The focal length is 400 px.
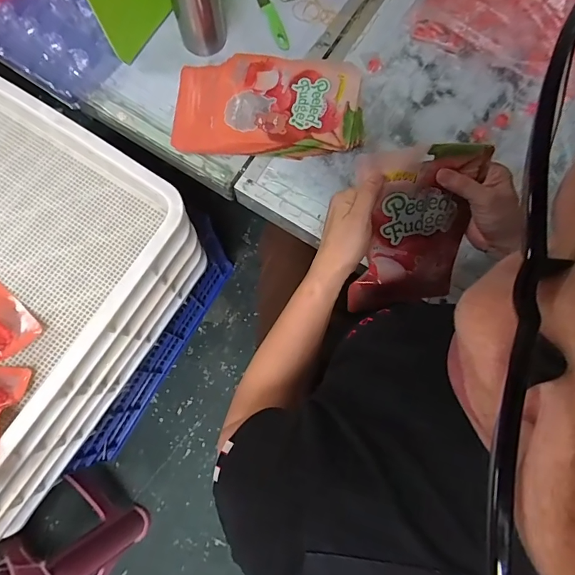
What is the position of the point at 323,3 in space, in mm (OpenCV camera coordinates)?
(68, -539, 758)

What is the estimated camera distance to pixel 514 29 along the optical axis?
676mm

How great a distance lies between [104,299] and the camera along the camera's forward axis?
582 millimetres

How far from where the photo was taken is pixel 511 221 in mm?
439

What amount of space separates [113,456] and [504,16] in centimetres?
133.8

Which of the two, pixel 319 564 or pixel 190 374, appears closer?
pixel 319 564

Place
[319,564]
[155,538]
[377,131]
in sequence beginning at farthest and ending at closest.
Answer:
[155,538] > [377,131] > [319,564]

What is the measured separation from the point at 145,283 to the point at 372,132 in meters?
0.45

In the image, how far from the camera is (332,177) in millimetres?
658

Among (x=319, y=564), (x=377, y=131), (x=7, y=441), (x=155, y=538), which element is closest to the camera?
(x=319, y=564)

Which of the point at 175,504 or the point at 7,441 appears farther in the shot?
the point at 175,504

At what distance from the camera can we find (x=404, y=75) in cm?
70.4

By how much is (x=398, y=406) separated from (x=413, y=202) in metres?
0.27

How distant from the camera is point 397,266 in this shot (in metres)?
0.50

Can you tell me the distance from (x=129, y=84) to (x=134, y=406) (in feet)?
2.69

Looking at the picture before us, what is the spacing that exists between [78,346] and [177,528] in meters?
0.81

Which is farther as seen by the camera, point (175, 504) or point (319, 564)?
point (175, 504)

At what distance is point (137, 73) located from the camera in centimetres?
69.7

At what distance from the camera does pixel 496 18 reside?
0.66 m

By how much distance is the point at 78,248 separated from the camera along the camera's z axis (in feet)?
1.98

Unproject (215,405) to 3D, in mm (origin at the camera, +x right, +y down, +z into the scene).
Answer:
(-218, 355, 1200)

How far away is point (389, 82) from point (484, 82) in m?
0.17

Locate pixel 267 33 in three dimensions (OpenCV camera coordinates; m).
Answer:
(-0.038, -0.468, 0.737)
